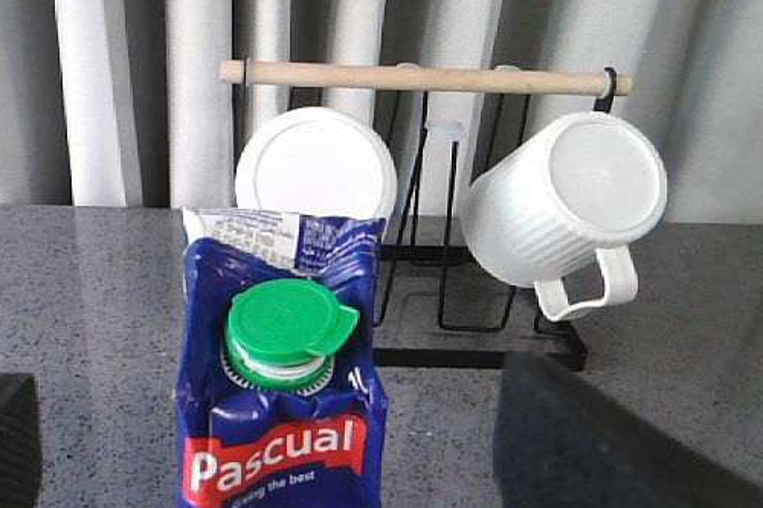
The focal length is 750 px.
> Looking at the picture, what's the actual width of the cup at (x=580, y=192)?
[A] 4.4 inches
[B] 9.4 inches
A
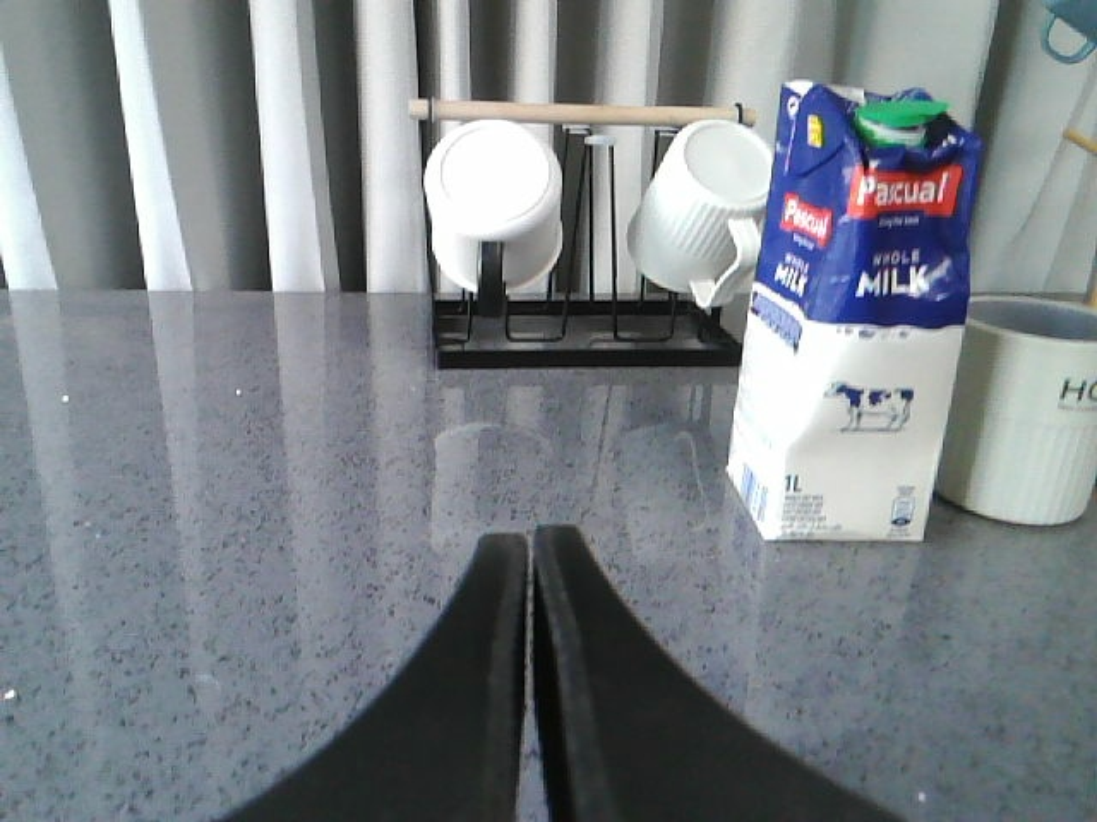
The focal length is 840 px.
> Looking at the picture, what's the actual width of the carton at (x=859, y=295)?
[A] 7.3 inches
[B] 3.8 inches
B
